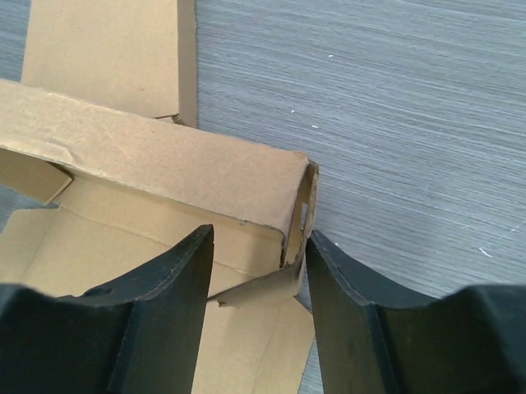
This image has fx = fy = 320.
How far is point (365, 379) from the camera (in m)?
0.07
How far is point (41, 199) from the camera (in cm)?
24.4
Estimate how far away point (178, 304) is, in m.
0.09
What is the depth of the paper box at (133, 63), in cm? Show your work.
True size ≈ 13.8 cm
Edge pixels: (24, 63), (196, 63)
Apparent size = 196 - 24 = 172 px
Depth = focal length * true size / apparent size = 320 * 13.8 / 172 = 25.7 cm
